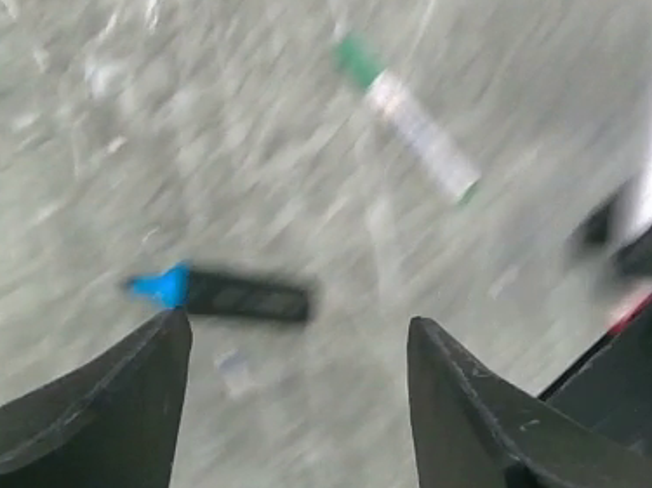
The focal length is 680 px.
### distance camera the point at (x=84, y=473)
~86 millimetres

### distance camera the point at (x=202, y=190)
~358 millimetres

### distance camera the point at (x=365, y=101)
~404 millimetres

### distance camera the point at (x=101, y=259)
~333 millimetres

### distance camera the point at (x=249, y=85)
~376 millimetres

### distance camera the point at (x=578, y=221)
~459 millimetres

